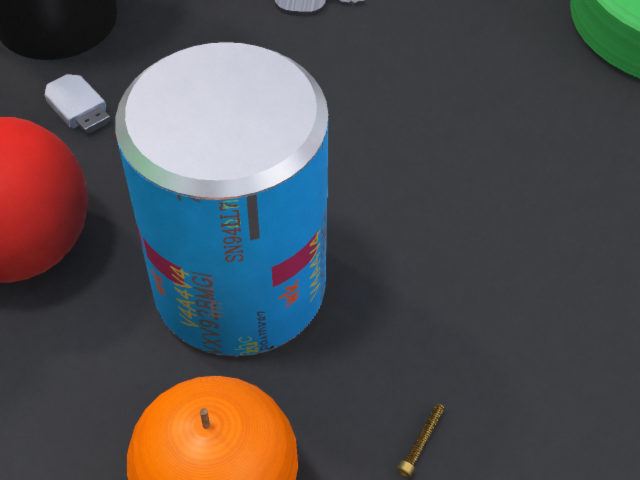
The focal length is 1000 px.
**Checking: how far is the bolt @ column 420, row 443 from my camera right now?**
I'd estimate 38.3 cm.

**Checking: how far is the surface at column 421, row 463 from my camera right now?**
I'd estimate 38.3 cm.

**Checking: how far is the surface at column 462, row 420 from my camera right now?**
I'd estimate 39.4 cm.

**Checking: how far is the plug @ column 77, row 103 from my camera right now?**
I'd estimate 48.7 cm.

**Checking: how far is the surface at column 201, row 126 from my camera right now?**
I'd estimate 33.9 cm.

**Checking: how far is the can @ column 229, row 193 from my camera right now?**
I'd estimate 32.5 cm.

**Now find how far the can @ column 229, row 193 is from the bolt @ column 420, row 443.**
Just about 12.9 cm.

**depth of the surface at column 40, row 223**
Looks like 39.5 cm.

